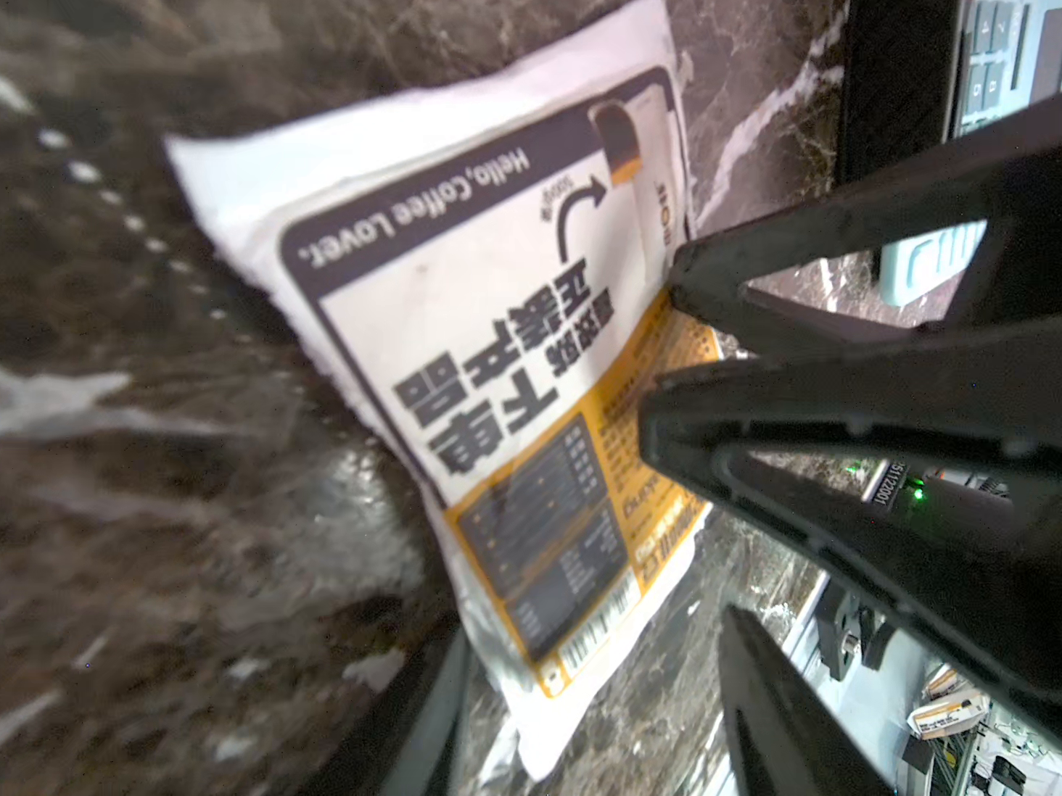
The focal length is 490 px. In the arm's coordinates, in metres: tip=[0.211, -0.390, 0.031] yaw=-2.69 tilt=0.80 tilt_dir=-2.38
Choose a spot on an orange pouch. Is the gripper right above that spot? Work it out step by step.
Orange pouch: at (486, 347)
Where the gripper would land: (551, 600)
Error right in the image: about -0.012 m
Error up in the image: about 0.054 m
Image right, in the arm's axes = (cos(yaw), sin(yaw)) = (cos(-2.69), sin(-2.69)) = (-0.900, -0.436)
Image up, in the arm's axes = (-sin(yaw), cos(yaw)) = (0.436, -0.900)
Move = error right * image right + error up * image up = -0.012 * (-0.900, -0.436) + 0.054 * (0.436, -0.900) = (0.034, -0.043) m
New position = tip + move = (0.211, -0.390) + (0.034, -0.043) = (0.245, -0.433) m
Distance to move = sqrt(0.034^2 + (-0.043)^2) = 0.055 m
Lined up (within 0.02 m)? 0.055 >= 0.02, so no
